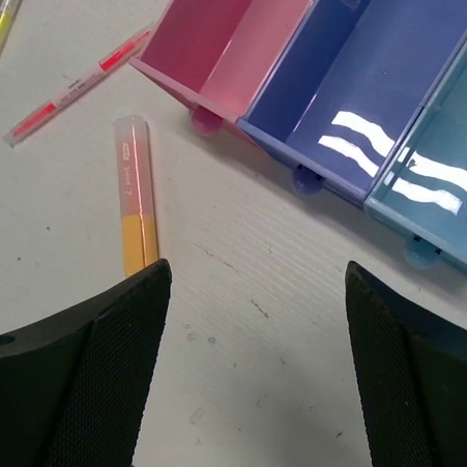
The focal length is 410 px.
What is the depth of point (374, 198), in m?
0.192
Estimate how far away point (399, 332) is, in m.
0.086
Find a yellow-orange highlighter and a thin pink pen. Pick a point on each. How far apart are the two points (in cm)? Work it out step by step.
Yellow-orange highlighter: pixel (139, 236), depth ≈ 27.7 cm
Thin pink pen: pixel (39, 117), depth ≈ 31.9 cm
Difference across the image ≈ 13.2 cm
Depth difference = 31.9 - 27.7 = 4.2 cm
Straight-line distance = sqrt(difference across the image^2 + depth difference^2) = sqrt(13.2^2 + 4.2^2) = 13.9 cm
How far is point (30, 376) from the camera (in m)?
0.064
